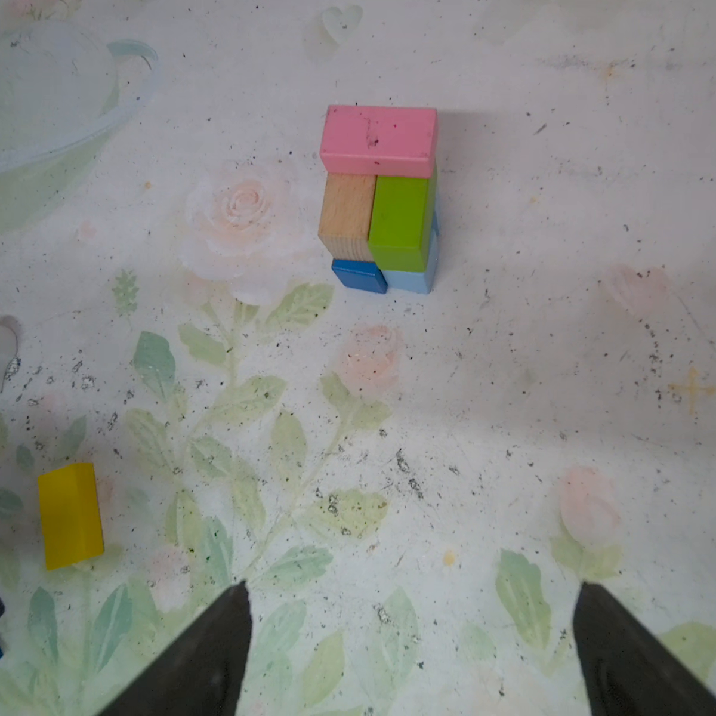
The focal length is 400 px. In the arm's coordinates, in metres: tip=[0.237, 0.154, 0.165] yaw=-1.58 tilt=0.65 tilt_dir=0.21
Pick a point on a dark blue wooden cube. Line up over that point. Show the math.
Dark blue wooden cube: at (359, 275)
Spot straight below the gripper: (451, 508)
Offset right in the image ≈ -0.052 m
Offset up in the image ≈ 0.136 m
Image right, in the arm's axes = (cos(yaw), sin(yaw)) = (cos(-1.58), sin(-1.58)) = (-0.009, -1.000)
Image up, in the arm's axes = (-sin(yaw), cos(yaw)) = (1.000, -0.009)
Move = offset right · image right + offset up · image up = -0.052 · (-0.009, -1.000) + 0.136 · (1.000, -0.009) = (0.136, 0.051) m
New position = tip + move = (0.237, 0.154) + (0.136, 0.051) = (0.373, 0.205) m
Distance to move = √(0.136² + 0.051²) = 0.145 m
Lined up to begin with (within 0.02 m)? 0.145 ≥ 0.02, so no
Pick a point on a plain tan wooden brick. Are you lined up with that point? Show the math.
Plain tan wooden brick: at (345, 213)
Spot straight below the gripper: (451, 508)
Offset right in the image ≈ -0.051 m
Offset up in the image ≈ 0.155 m
Image right, in the arm's axes = (cos(yaw), sin(yaw)) = (cos(-1.58), sin(-1.58)) = (-0.009, -1.000)
Image up, in the arm's axes = (-sin(yaw), cos(yaw)) = (1.000, -0.009)
Move = offset right · image right + offset up · image up = -0.051 · (-0.009, -1.000) + 0.155 · (1.000, -0.009) = (0.155, 0.050) m
New position = tip + move = (0.237, 0.154) + (0.155, 0.050) = (0.392, 0.204) m
Distance to move = √(0.155² + 0.050²) = 0.163 m
Lined up (within 0.02 m)? 0.163 ≥ 0.02, so no
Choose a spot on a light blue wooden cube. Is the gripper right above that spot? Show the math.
Light blue wooden cube: at (410, 281)
Spot straight below the gripper: (451, 508)
Offset right in the image ≈ -0.022 m
Offset up in the image ≈ 0.134 m
Image right, in the arm's axes = (cos(yaw), sin(yaw)) = (cos(-1.58), sin(-1.58)) = (-0.009, -1.000)
Image up, in the arm's axes = (-sin(yaw), cos(yaw)) = (1.000, -0.009)
Move = offset right · image right + offset up · image up = -0.022 · (-0.009, -1.000) + 0.134 · (1.000, -0.009) = (0.134, 0.021) m
New position = tip + move = (0.237, 0.154) + (0.134, 0.021) = (0.371, 0.175) m
Distance to move = √(0.134² + 0.021²) = 0.136 m
Lined up (within 0.02 m)? 0.136 ≥ 0.02, so no
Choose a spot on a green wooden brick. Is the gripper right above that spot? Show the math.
Green wooden brick: at (401, 219)
Spot straight below the gripper: (451, 508)
Offset right in the image ≈ -0.019 m
Offset up in the image ≈ 0.149 m
Image right, in the arm's axes = (cos(yaw), sin(yaw)) = (cos(-1.58), sin(-1.58)) = (-0.009, -1.000)
Image up, in the arm's axes = (-sin(yaw), cos(yaw)) = (1.000, -0.009)
Move = offset right · image right + offset up · image up = -0.019 · (-0.009, -1.000) + 0.149 · (1.000, -0.009) = (0.149, 0.018) m
New position = tip + move = (0.237, 0.154) + (0.149, 0.018) = (0.386, 0.172) m
Distance to move = √(0.149² + 0.018²) = 0.150 m
Lined up (within 0.02 m)? 0.150 ≥ 0.02, so no
